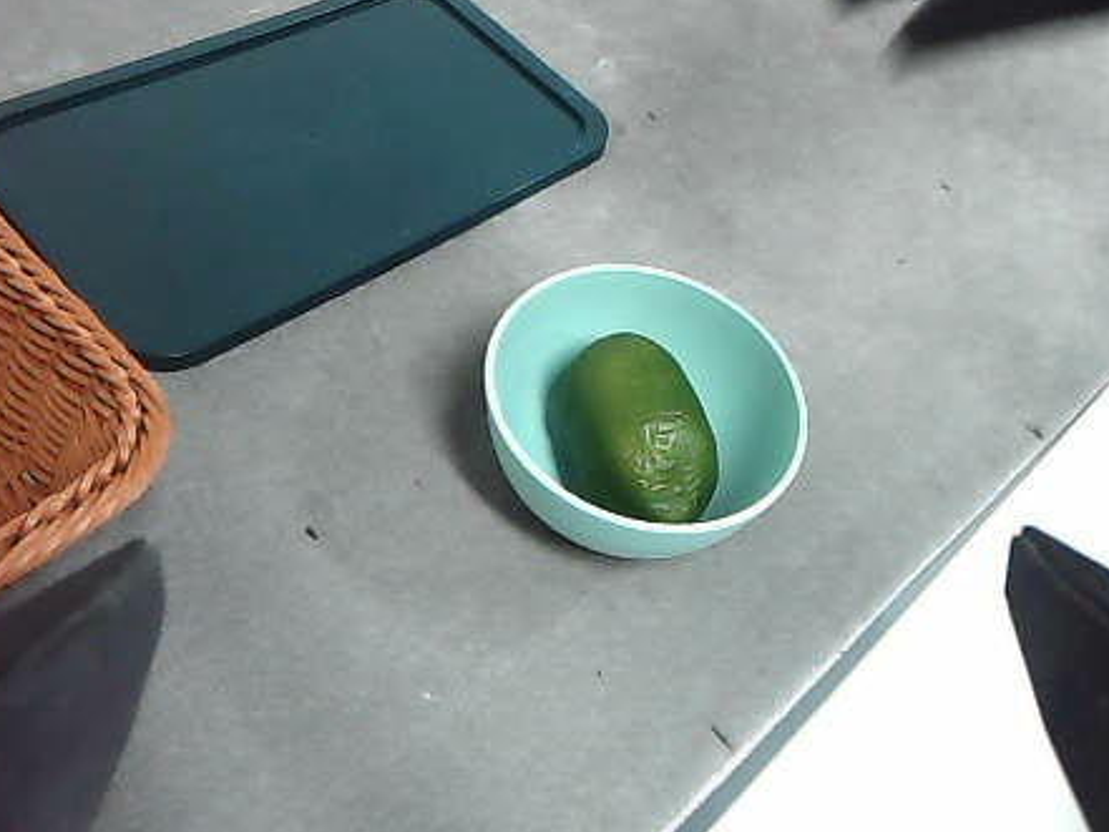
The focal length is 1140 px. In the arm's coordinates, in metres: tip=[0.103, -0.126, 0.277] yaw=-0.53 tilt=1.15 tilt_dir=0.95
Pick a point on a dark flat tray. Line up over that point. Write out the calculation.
Dark flat tray: at (282, 157)
Going straight down, the gripper lands: below the image
Gap right in the image ≈ -0.098 m
Gap up in the image ≈ 0.351 m
Image right, in the arm's axes = (cos(yaw), sin(yaw)) = (cos(-0.53), sin(-0.53)) = (0.863, -0.506)
Image up, in the arm's axes = (-sin(yaw), cos(yaw)) = (0.506, 0.863)
Move = gap right × image right + gap up × image up = -0.098 × (0.863, -0.506) + 0.351 × (0.506, 0.863) = (0.093, 0.353) m
Target = tip + move = (0.103, -0.126) + (0.093, 0.353) = (0.196, 0.227) m
Length of the move = √(0.093² + 0.353²) = 0.365 m
Lined up to begin with (within 0.02 m)? 0.365 ≥ 0.02, so no
